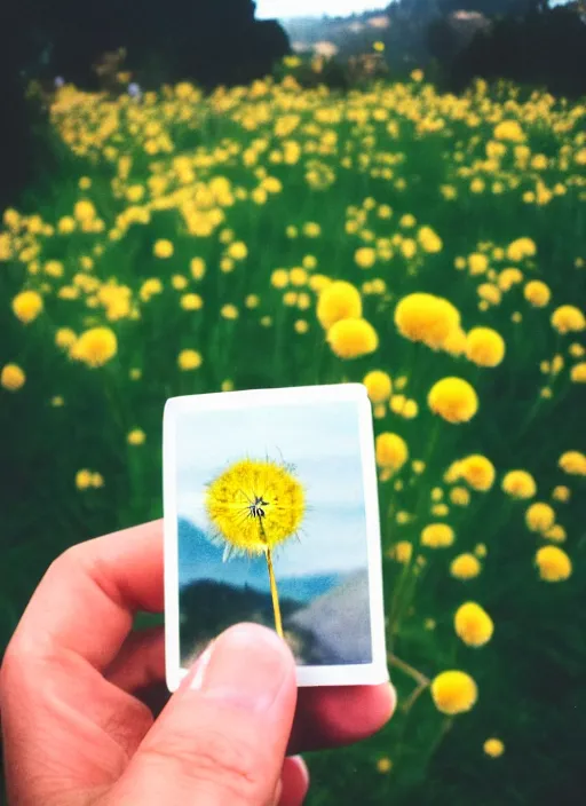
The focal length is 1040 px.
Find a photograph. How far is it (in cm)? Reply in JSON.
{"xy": [276, 528], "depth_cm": 23.5}
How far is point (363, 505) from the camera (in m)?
0.232
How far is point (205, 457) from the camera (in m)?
0.236
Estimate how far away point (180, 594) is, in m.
0.232
